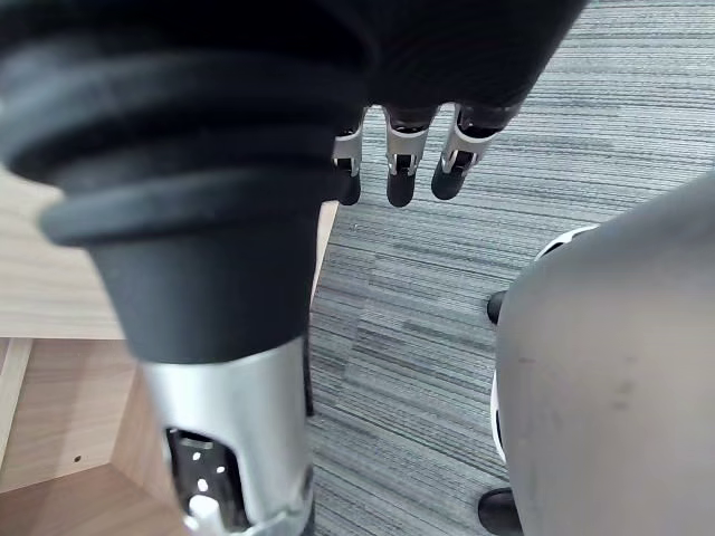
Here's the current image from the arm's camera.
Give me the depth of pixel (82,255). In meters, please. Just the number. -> 0.306
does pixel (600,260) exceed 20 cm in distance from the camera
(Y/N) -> N
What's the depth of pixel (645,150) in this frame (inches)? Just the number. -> 20.9
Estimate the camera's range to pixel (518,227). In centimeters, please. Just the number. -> 58.7
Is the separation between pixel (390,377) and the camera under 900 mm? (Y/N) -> Y
